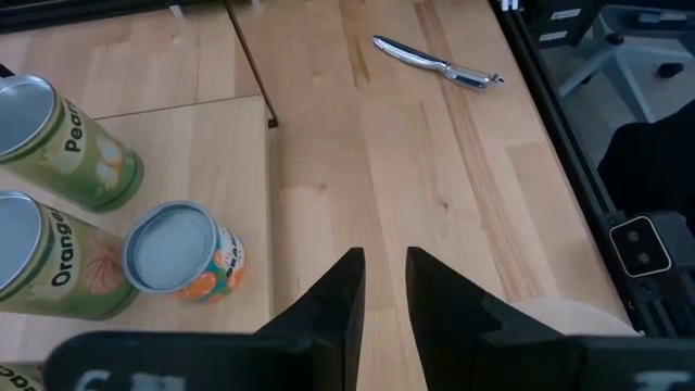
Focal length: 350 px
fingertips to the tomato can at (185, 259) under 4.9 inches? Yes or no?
no
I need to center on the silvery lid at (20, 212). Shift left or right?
left
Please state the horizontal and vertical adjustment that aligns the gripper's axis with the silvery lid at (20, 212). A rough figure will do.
21 centimeters to the left, 2 centimeters down
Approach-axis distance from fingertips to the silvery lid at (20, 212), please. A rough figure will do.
9 centimeters
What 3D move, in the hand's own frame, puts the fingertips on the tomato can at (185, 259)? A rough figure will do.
12 centimeters to the left, 6 centimeters down, 11 centimeters forward
